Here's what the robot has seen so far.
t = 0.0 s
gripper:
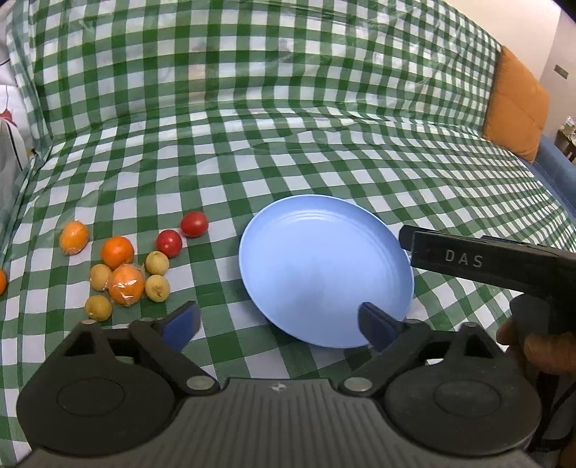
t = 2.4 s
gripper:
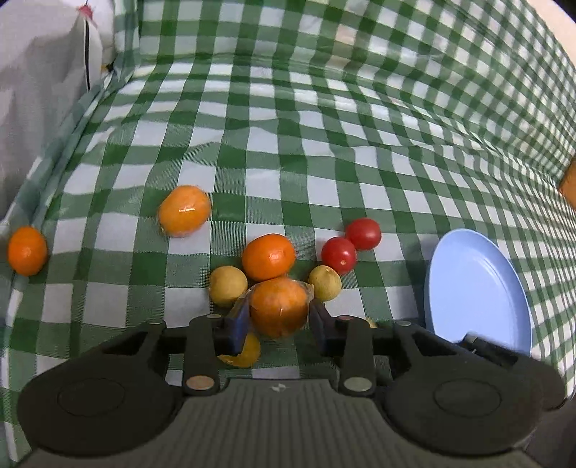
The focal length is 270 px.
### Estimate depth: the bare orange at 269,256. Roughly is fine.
about 18 cm

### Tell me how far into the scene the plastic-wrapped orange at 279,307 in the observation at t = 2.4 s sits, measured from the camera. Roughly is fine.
about 14 cm

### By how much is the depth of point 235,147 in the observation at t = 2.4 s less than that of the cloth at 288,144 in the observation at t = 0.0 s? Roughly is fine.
20 cm

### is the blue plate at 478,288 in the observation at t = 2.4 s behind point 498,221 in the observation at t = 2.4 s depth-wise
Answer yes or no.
no

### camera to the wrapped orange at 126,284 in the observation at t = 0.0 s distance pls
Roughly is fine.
about 22 cm

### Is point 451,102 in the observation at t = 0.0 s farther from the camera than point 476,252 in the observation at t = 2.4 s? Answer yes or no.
yes

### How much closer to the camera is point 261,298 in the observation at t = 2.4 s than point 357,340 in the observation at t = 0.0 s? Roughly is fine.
11 cm

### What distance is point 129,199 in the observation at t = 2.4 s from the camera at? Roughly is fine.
about 20 cm

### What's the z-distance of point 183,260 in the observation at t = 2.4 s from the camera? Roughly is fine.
about 19 cm

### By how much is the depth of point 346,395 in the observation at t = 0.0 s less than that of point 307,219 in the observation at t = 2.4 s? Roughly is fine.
19 cm

